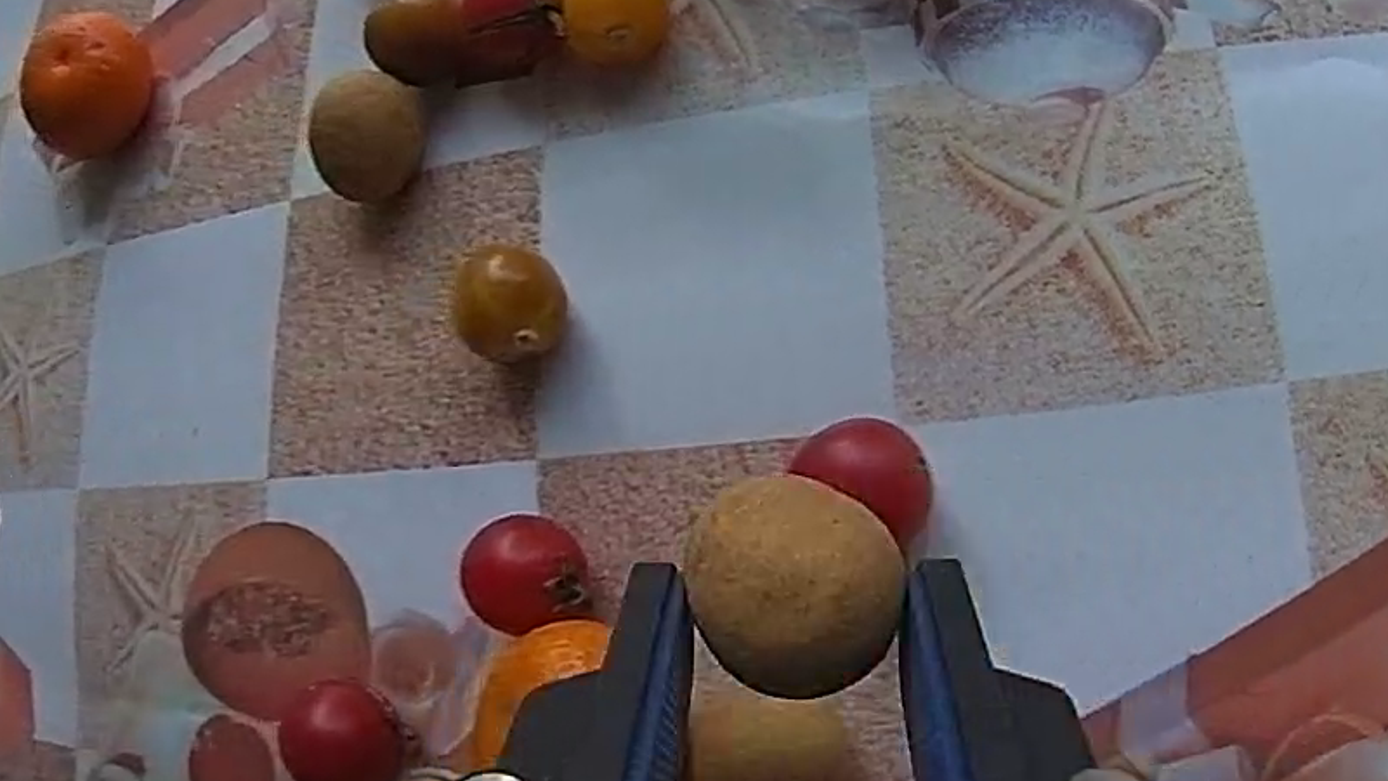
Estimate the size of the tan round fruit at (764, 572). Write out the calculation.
True size ≈ 2.4 cm
Edge pixels: (691, 532), (888, 642)
Apparent size = sqrt((888 - 691)^2 + (642 - 532)^2) = 226 px
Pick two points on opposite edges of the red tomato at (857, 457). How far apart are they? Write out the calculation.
True size ≈ 2.0 cm
Edge pixels: (818, 432), (930, 505)
Apparent size = sqrt((930 - 818)^2 + (505 - 432)^2) = 134 px
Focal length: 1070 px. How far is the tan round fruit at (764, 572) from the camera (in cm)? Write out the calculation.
Distance from the camera = focal length * true size / apparent size = 1070 * 2.4 / 226 = 11.4 cm
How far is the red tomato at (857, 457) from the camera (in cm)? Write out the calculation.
Distance from the camera = focal length * true size / apparent size = 1070 * 2.0 / 134 = 16.0 cm
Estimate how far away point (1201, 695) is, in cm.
15.3
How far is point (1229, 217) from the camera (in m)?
0.17
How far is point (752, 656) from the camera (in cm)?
10.9
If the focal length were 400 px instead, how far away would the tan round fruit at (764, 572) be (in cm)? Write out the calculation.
Distance from the camera = focal length * true size / apparent size = 400 * 2.4 / 226 = 4.2 cm
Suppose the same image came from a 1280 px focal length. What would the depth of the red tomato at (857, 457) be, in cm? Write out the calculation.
Distance from the camera = focal length * true size / apparent size = 1280 * 2.0 / 134 = 19.1 cm
